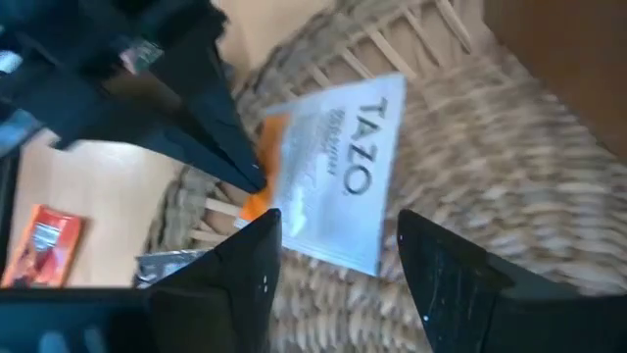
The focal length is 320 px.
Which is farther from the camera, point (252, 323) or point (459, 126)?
point (459, 126)

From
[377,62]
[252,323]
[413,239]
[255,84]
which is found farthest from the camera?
[255,84]

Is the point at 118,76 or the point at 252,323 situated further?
the point at 118,76

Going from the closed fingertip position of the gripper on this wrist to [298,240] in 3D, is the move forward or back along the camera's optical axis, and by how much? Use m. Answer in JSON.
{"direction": "forward", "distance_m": 0.026}

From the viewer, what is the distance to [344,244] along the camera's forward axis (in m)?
0.12

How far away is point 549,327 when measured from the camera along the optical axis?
4.8 centimetres

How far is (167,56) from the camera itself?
0.347ft

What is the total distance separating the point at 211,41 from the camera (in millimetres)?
110

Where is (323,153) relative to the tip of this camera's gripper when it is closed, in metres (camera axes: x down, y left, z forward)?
(-0.028, 0.007, 0.024)

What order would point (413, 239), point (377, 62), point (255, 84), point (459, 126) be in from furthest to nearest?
point (255, 84), point (377, 62), point (459, 126), point (413, 239)

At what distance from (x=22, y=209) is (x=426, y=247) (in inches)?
11.76

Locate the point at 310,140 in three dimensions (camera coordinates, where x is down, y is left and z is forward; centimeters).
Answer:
(-1.6, 0.2, 14.0)

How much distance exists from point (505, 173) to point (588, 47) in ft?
0.14

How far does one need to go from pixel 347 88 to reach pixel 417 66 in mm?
33

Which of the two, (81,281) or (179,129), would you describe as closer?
(179,129)

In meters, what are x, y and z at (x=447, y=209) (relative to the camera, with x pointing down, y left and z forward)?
(0.012, -0.049, 0.119)

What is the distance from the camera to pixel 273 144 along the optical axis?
0.15 metres

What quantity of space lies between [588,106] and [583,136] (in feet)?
0.04

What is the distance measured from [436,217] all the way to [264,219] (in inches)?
2.57

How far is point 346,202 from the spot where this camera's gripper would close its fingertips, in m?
0.02

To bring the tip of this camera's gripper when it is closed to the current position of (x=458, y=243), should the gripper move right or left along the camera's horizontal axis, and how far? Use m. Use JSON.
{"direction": "right", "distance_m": 0.026}

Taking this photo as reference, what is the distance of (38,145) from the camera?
0.852ft

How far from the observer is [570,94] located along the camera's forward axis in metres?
0.11

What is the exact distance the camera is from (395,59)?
0.475 feet

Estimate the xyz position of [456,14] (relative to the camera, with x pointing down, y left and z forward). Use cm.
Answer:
(-7.1, -6.2, 13.9)

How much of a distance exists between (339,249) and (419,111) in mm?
66

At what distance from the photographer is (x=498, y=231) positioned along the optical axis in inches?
4.33
